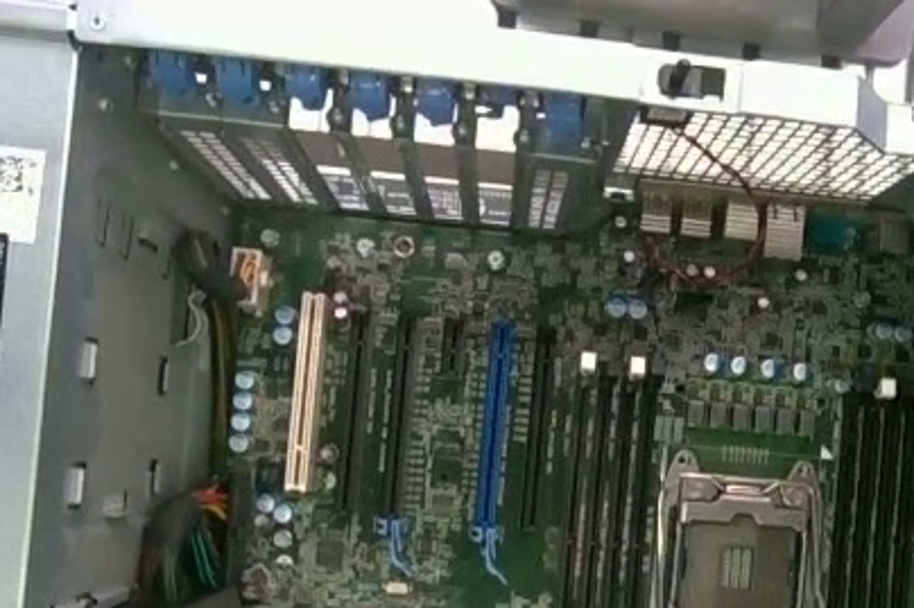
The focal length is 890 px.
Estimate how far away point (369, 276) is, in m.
0.397
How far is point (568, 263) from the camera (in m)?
0.405
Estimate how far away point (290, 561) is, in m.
0.391
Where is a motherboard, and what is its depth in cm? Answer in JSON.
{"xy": [559, 489], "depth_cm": 40.2}
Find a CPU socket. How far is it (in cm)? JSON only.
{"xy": [736, 539], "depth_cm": 40.6}
